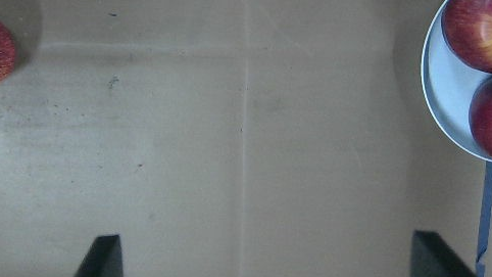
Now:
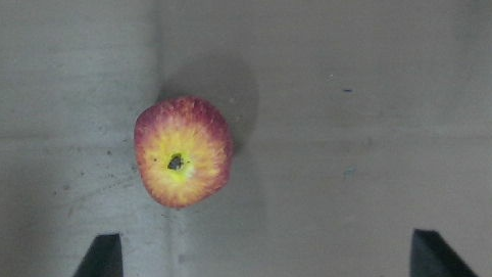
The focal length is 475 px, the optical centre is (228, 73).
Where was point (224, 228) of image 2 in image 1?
[14, 122]
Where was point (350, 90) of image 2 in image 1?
[115, 14]
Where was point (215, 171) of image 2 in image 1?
out of view
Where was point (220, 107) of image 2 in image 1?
[11, 24]
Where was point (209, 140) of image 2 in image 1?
out of view
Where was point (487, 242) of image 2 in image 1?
[223, 142]
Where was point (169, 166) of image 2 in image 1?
out of view
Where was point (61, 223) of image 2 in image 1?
out of view
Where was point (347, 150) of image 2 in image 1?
[112, 63]
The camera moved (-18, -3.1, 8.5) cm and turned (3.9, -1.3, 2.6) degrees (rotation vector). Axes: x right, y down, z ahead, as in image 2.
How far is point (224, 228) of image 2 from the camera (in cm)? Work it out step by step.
Match in image 1: (14, 122)
Lens distortion: small
With the camera's turn undone = (14, 122) rotated by (-3.9, 1.3, -2.6) degrees = (28, 164)
Disparity in x = 28 - 224 = -196 px
Pixels from centre = 28 - 228 = -200 px
Depth = (focal length × move right - pixels from centre × move ahead) / disparity = (475 × (-18) - (-200) × 8.5) / (-196) = (-8550 - (-1700)) / (-196) = -6850 / (-196) = 34.9 cm
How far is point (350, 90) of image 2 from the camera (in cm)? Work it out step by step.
Match in image 1: (115, 14)
Lens distortion: small
With the camera's turn undone = (115, 14) rotated by (-3.9, 1.3, -2.6) degrees = (125, 52)
Disparity in x = 125 - 350 = -225 px
Pixels from centre = 125 - 228 = -103 px
Depth = (focal length × move right - pixels from centre × move ahead) / disparity = (475 × (-18) - (-103) × 8.5) / (-225) = (-8550 - (-875.5)) / (-225) = -7674.5 / (-225) = 34.1 cm
